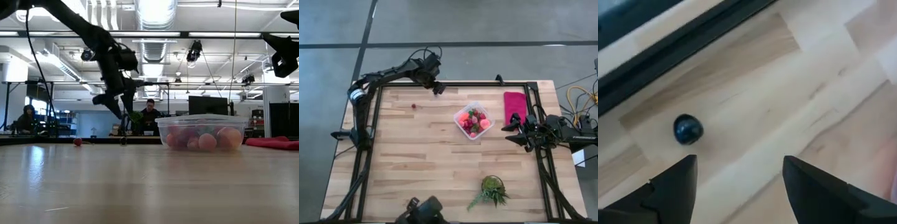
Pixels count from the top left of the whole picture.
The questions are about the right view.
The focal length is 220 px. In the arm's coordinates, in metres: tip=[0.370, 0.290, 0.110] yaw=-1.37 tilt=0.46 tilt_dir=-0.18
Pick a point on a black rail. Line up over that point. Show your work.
Black rail: pixel (636, 68)
Where the gripper would land: (712, 154)
Error right in the image ≈ -0.068 m
Error up in the image ≈ 0.075 m
Image right, in the arm's axes = (cos(yaw), sin(yaw)) = (cos(-1.37), sin(-1.37)) = (0.199, -0.980)
Image up, in the arm's axes = (-sin(yaw), cos(yaw)) = (0.980, 0.199)
Move = error right × image right + error up × image up = -0.068 × (0.199, -0.980) + 0.075 × (0.980, 0.199) = (0.060, 0.082) m
Target = tip + move = (0.370, 0.290) + (0.060, 0.082) = (0.430, 0.372) m
Length of the move = √(0.060² + 0.082²) = 0.102 m
Lined up already (within 0.02 m)? 0.102 ≥ 0.02, so no
